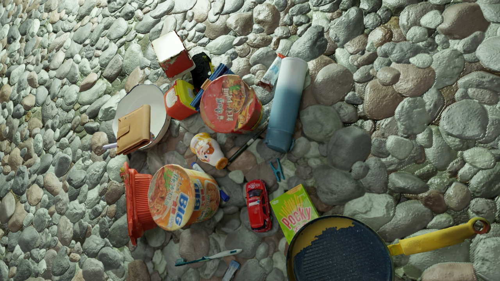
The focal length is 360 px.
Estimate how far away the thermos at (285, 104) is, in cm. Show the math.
Edges: (296, 57), (276, 151)
Actual size across the line of sight ~ 22.4 cm
Apparent size = sqrt((296 - 276)**2 + (151 - 57)**2) = 96 px
Depth = focal length * actual size / apparent size = 360 * 22.4 / 96 = 84.0 cm
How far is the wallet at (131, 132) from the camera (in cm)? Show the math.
Edges: (148, 105), (116, 154)
Actual size across the line of sight ~ 16.2 cm
Apparent size = sqrt((148 - 116)**2 + (154 - 105)**2) = 59 px
Depth = focal length * actual size / apparent size = 360 * 16.2 / 59 = 98.8 cm
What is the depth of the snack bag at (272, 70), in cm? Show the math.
Edges: (283, 55), (263, 88)
Actual size across the line of sight ~ 9.7 cm
Apparent size = sqrt((283 - 263)**2 + (88 - 55)**2) = 39 px
Depth = focal length * actual size / apparent size = 360 * 9.7 / 39 = 89.5 cm
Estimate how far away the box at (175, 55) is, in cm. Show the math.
Edges: (160, 36), (182, 75)
Actual size across the line of sight ~ 12.6 cm
Apparent size = sqrt((182 - 160)**2 + (75 - 36)**2) = 45 px
Depth = focal length * actual size / apparent size = 360 * 12.6 / 45 = 100.8 cm
